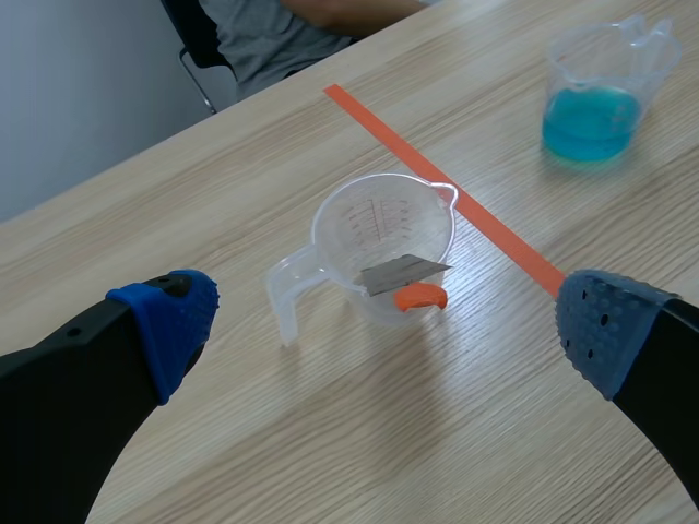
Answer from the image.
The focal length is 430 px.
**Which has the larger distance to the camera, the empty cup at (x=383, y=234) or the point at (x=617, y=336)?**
the empty cup at (x=383, y=234)

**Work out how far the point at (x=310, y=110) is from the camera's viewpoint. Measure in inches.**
20.1in

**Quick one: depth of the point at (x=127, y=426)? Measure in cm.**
8.4cm

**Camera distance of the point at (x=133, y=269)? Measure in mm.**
416mm

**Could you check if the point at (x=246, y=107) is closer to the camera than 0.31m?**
no

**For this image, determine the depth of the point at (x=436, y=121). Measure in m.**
0.458m

